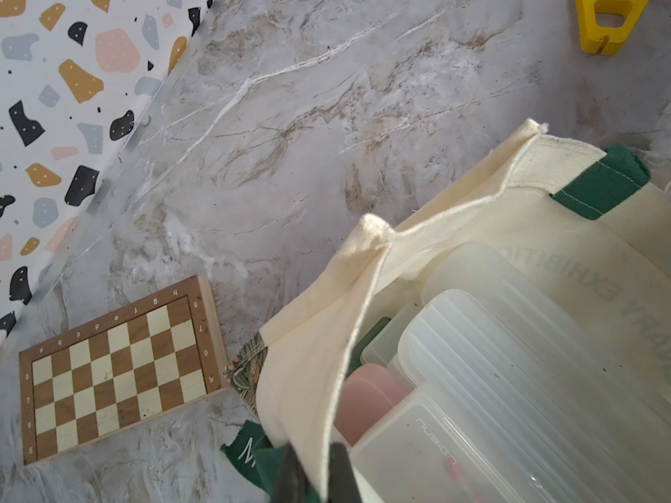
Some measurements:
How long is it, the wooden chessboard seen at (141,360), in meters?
0.237m
